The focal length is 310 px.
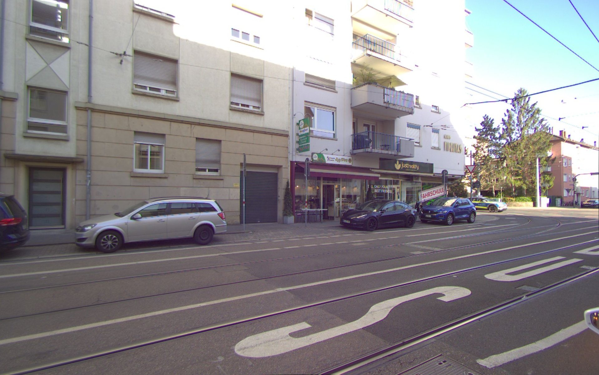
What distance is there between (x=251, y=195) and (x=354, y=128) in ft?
30.2

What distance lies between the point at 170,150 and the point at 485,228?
1414 centimetres

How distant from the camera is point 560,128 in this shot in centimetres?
6700

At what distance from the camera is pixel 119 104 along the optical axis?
12.3 metres

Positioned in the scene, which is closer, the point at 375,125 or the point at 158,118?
the point at 158,118

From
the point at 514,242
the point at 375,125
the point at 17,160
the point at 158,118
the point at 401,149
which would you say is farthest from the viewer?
the point at 375,125

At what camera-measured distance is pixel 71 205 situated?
11451 mm

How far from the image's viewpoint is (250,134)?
50.5 feet

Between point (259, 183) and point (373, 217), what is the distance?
19.8ft

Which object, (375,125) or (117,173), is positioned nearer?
(117,173)

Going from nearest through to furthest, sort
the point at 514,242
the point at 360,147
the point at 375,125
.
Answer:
1. the point at 514,242
2. the point at 360,147
3. the point at 375,125

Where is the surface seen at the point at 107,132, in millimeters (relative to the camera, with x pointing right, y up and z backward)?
(-7614, 2176, -12059)

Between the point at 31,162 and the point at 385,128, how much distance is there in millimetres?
19387

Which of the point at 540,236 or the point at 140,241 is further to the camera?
the point at 540,236

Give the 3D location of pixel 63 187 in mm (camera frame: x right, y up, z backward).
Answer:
(-8907, 92, -11464)

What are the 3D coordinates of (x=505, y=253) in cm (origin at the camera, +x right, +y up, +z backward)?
(524, -157, -789)

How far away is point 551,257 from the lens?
7.28m

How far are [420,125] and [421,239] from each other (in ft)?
50.0

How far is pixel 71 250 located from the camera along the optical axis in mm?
8528

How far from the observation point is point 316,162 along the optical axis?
58.7ft

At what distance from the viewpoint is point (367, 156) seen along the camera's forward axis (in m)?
20.0

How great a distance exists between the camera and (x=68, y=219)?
11.4 meters

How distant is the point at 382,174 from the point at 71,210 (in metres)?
17.9
